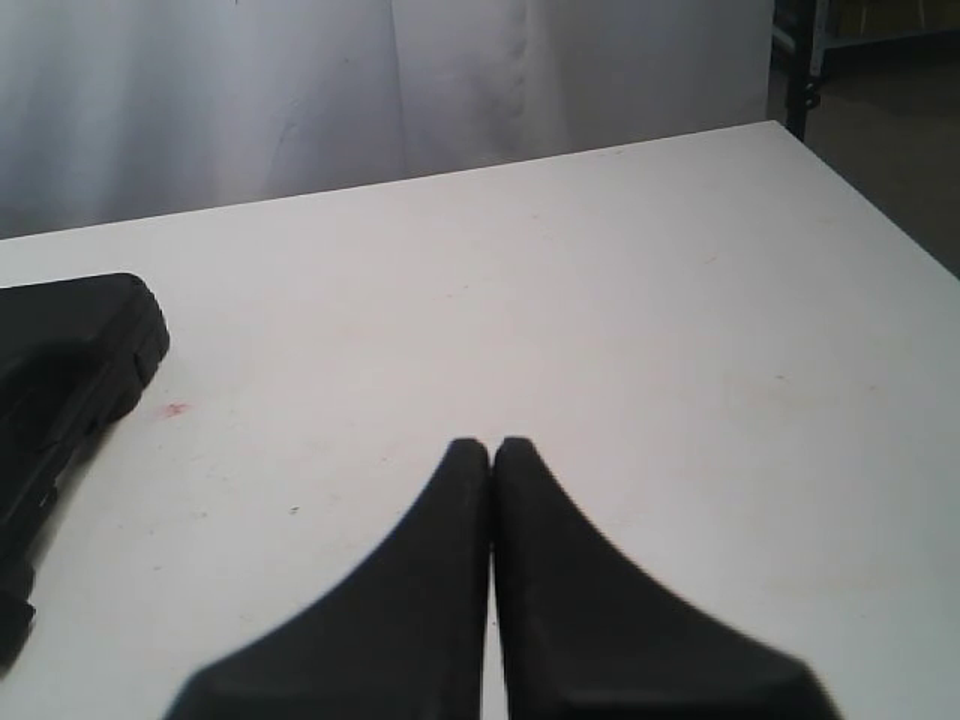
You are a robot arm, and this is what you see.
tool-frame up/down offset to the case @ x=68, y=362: down: 8.8 cm
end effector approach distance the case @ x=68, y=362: 28.4 cm
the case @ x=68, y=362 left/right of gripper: left
